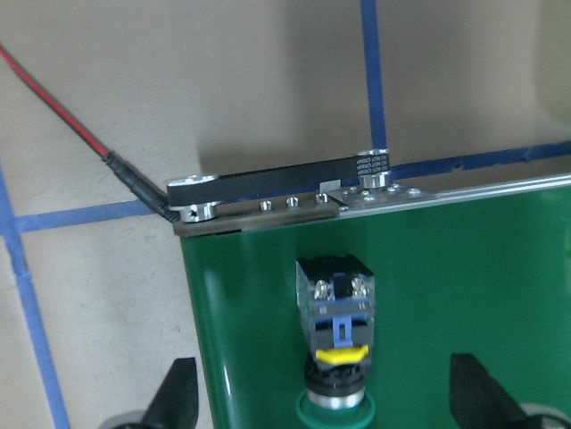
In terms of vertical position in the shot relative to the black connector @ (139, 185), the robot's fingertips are further down.
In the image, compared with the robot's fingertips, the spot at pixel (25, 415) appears lower.
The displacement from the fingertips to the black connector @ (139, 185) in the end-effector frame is 10.4 centimeters left, 6.5 centimeters up and 10.1 centimeters forward.
